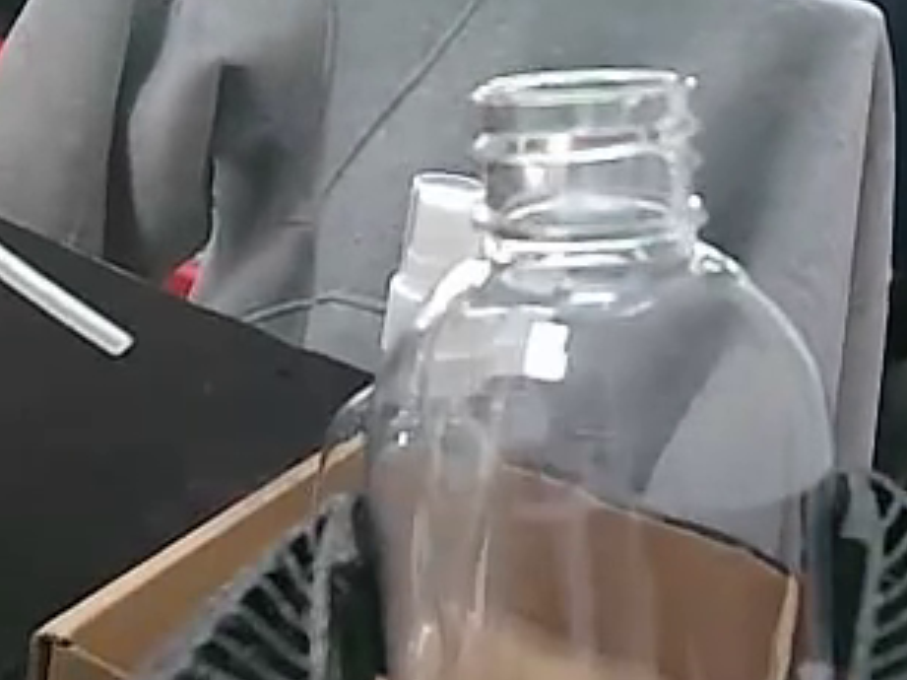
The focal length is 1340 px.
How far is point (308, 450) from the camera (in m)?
0.461
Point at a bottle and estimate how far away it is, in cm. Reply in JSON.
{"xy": [595, 421], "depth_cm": 11.6}
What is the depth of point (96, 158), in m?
0.694
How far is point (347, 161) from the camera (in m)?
0.670
